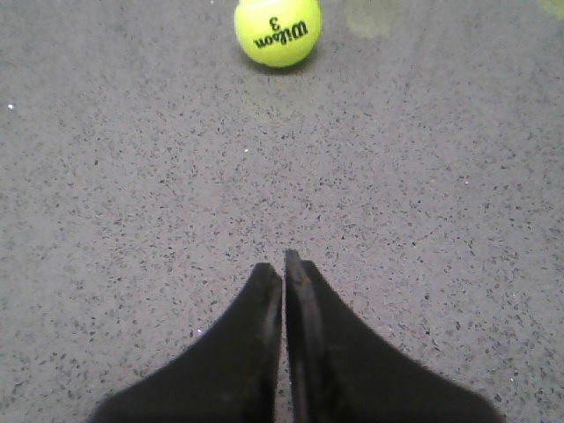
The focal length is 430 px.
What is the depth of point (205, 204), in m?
0.272
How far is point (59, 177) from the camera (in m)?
0.286
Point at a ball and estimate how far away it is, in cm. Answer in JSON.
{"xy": [277, 31], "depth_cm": 32.0}
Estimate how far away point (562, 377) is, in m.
0.205
